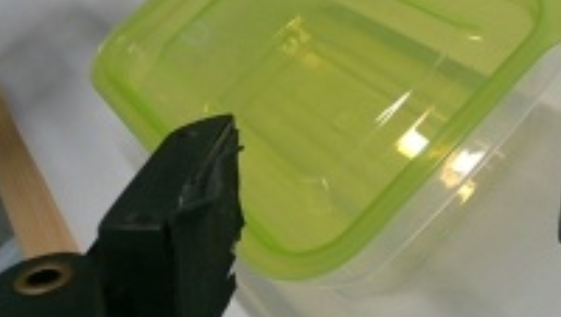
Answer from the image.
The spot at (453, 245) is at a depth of 18.2 cm.
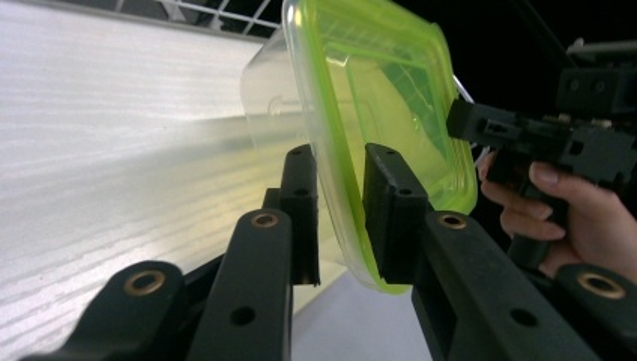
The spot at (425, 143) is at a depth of 22.6 cm.
